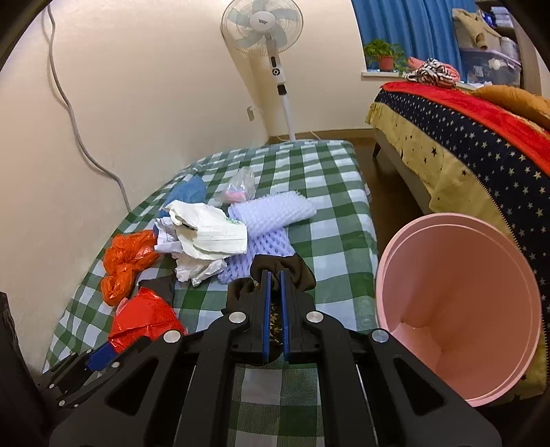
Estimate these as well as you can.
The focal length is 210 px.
Question: I need to know: is point (126, 378) nearer the camera than the standing fan is?
Answer: Yep

Question: How do point (137, 287) and point (227, 137) compare, which is closer to the camera?
Answer: point (137, 287)

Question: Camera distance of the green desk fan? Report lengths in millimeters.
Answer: Not visible

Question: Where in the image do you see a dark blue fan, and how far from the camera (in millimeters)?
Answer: Not in view

